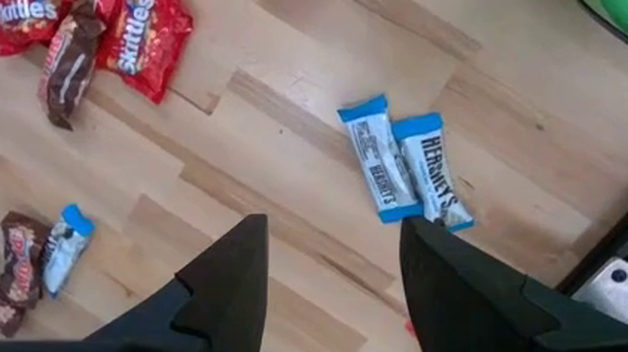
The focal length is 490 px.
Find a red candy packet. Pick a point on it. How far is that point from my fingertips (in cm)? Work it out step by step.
Where the fingertips would meet: pixel (348, 243), depth ≈ 10.9 cm
Red candy packet: pixel (149, 21), depth ≈ 34.2 cm
Forward = object depth − fingertip depth = 34.2 − 10.9 = 23.3 cm
Right of the fingertips ≈ -11.8 cm
Down from the fingertips ≈ -11.8 cm
Total distance = √(forward² + right² + down²) = √(23.3² + (-11.8)² + (-11.8)²) = 28.7 cm
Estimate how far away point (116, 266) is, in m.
0.42
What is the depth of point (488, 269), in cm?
7.7
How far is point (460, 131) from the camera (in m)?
0.33
